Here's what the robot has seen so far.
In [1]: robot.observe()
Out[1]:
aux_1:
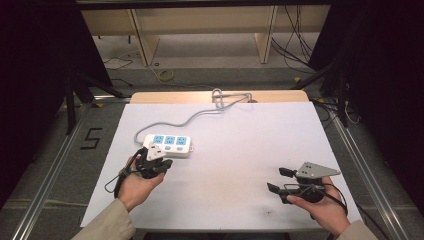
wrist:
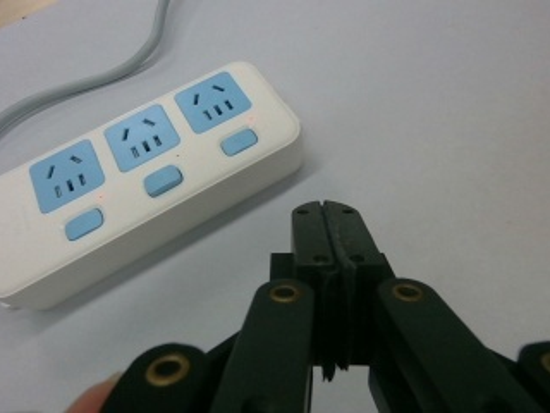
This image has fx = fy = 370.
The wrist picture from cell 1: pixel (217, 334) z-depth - 18.0 cm
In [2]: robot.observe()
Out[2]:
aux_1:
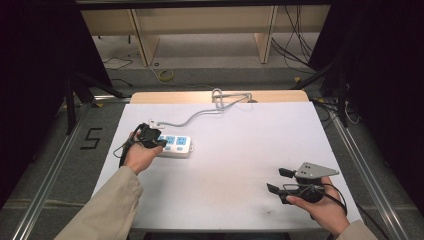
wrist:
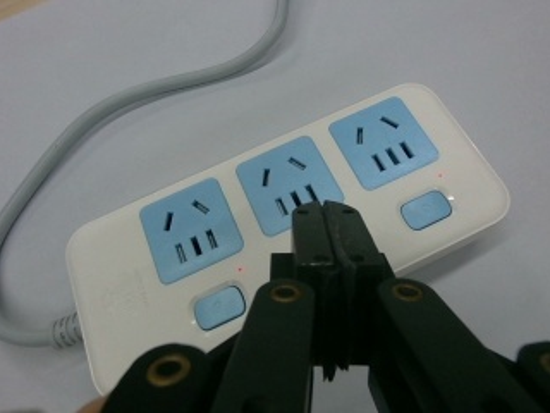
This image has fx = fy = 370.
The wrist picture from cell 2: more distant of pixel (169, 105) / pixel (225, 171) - pixel (169, 105)
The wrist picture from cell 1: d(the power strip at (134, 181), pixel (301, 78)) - 12.9 cm
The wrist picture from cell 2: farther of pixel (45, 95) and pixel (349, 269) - pixel (45, 95)
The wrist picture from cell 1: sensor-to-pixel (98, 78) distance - 26.6 cm
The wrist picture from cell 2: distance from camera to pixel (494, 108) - 18.4 cm
